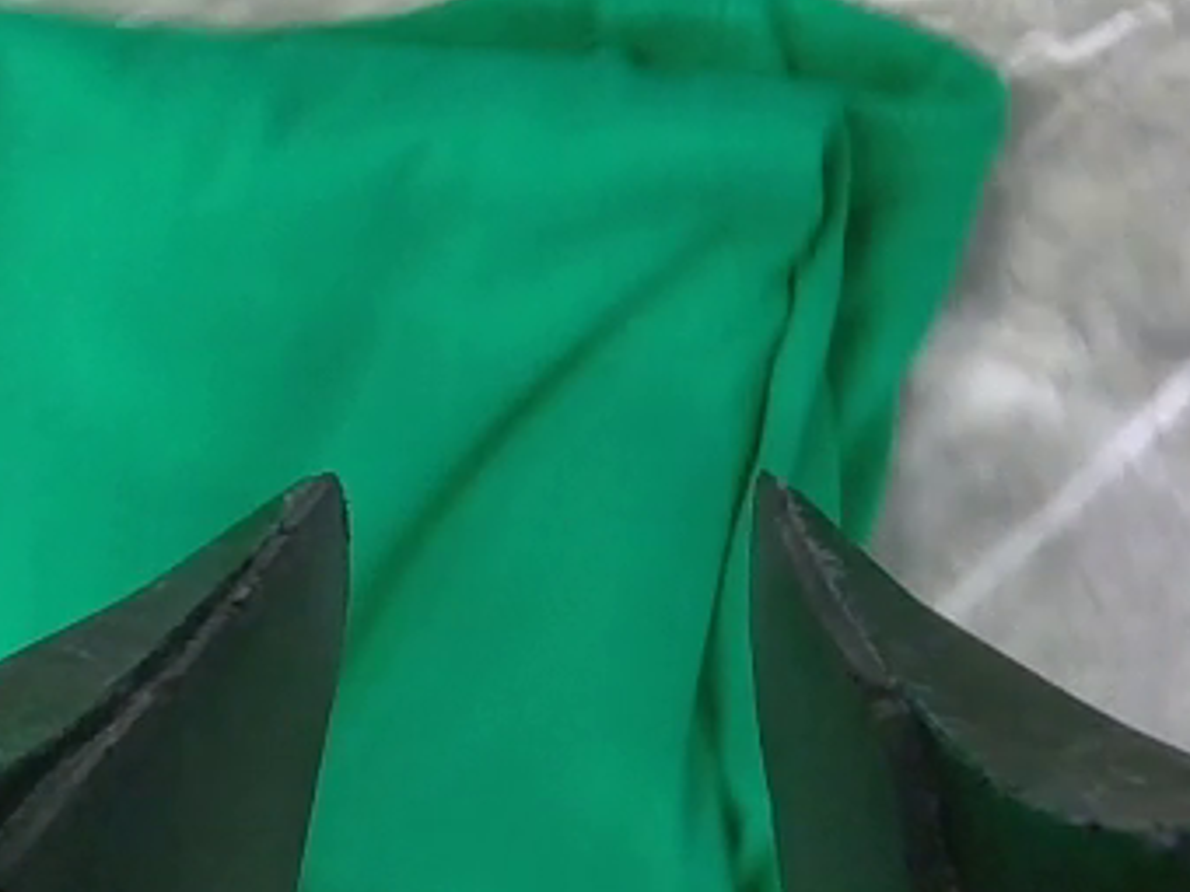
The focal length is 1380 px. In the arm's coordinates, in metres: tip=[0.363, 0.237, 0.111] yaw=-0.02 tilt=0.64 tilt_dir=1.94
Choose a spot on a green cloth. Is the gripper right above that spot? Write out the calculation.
Green cloth: pixel (568, 246)
Where the gripper would land: (703, 316)
Offset right in the picture ≈ -0.022 m
Offset up in the picture ≈ 0.011 m
Picture right, in the arm's axes = (cos(yaw), sin(yaw)) = (cos(-0.02), sin(-0.02)) = (1.000, -0.020)
Picture up, in the arm's axes = (-sin(yaw), cos(yaw)) = (0.020, 1.000)
Move = offset right × picture right + offset up × picture up = -0.022 × (1.000, -0.020) + 0.011 × (0.020, 1.000) = (-0.022, 0.011) m
Target = tip + move = (0.363, 0.237) + (-0.022, 0.011) = (0.341, 0.248) m
Length of the move = √((-0.022)² + 0.011²) = 0.025 m
Lined up (within 0.02 m)? 0.025 ≥ 0.02, so no
